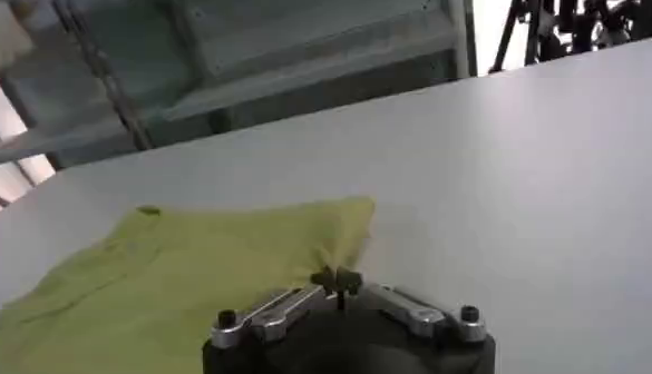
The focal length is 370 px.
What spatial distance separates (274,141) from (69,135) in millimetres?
1210

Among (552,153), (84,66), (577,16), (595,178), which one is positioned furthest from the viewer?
(84,66)

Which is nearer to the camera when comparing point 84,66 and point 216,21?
point 216,21

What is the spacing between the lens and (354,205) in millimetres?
285

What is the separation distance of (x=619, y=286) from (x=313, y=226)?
18.6 cm

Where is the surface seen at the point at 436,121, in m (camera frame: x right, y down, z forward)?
(0.119, -0.070, 0.401)

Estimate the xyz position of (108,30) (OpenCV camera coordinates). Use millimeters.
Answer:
(-610, -438, 1046)

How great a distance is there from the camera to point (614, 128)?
298 millimetres

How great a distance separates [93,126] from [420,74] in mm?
1184

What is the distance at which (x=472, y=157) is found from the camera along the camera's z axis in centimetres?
32.3

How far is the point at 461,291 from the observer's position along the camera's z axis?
0.686ft

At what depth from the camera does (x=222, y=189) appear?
16.49 inches

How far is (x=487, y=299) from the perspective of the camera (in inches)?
7.84

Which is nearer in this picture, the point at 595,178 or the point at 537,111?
the point at 595,178

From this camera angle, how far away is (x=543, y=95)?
380 millimetres

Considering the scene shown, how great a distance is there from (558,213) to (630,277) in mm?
61

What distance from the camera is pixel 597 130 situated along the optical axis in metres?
0.303

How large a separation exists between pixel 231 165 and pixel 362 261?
0.899 feet

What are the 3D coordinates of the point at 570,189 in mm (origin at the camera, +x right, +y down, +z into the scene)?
(170, 2, 254)

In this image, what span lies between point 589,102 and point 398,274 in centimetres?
26.1

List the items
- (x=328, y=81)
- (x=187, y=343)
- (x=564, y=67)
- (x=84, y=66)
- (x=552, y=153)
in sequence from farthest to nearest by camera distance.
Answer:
(x=84, y=66), (x=328, y=81), (x=564, y=67), (x=552, y=153), (x=187, y=343)

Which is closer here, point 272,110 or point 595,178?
point 595,178

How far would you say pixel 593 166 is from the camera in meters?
0.267
